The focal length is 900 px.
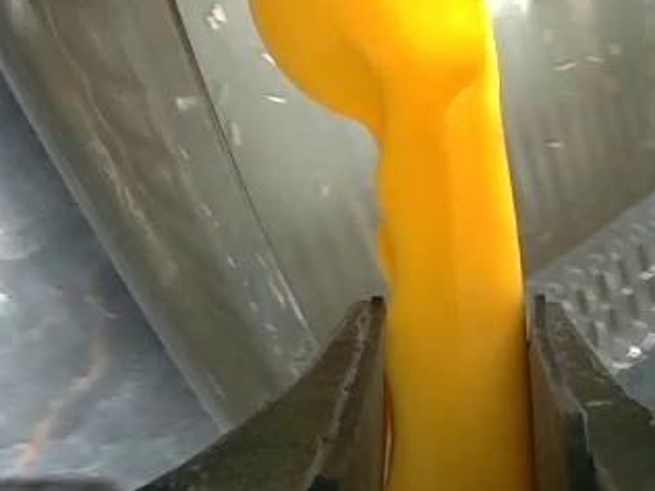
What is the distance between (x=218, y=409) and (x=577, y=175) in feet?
0.638

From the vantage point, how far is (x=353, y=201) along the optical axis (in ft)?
1.135

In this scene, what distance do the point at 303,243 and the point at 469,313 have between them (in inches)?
8.60

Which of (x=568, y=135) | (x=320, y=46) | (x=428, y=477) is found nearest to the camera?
(x=428, y=477)

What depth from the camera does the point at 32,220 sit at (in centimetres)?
30.3

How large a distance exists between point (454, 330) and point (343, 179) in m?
0.216

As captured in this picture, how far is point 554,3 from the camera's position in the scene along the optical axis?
1.129ft

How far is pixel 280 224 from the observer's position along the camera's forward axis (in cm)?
33.7

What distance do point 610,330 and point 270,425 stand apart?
255 mm

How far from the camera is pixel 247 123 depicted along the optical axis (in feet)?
1.032

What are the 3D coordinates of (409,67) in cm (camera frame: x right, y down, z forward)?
(1.4, -3.0, 15.1)

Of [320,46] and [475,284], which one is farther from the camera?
[320,46]

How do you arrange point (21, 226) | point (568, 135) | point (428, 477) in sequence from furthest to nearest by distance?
point (568, 135) → point (21, 226) → point (428, 477)

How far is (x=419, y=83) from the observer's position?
0.149 m

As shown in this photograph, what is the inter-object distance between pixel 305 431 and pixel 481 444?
0.123ft

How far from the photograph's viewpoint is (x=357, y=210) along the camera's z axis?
0.348 meters

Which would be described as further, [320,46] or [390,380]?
[320,46]

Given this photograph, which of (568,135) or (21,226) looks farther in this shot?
(568,135)

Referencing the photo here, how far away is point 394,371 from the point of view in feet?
0.423

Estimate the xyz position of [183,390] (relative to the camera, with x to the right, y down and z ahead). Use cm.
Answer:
(-5.3, 5.4, 35.4)

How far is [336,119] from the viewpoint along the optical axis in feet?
1.075

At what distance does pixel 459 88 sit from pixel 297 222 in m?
0.195

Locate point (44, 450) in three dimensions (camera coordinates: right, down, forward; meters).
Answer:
(-0.098, 0.072, 0.340)
